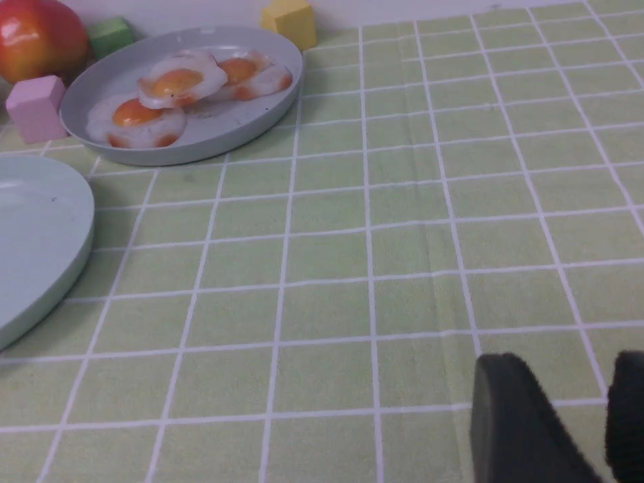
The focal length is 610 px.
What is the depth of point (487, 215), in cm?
35.3
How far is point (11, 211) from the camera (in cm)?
41.0
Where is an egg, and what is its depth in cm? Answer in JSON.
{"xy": [131, 126], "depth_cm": 46.3}
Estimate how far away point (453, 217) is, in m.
0.355
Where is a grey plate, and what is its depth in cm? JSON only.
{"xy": [238, 121], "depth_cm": 46.0}
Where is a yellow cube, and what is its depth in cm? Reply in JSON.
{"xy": [280, 22], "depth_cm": 51.6}
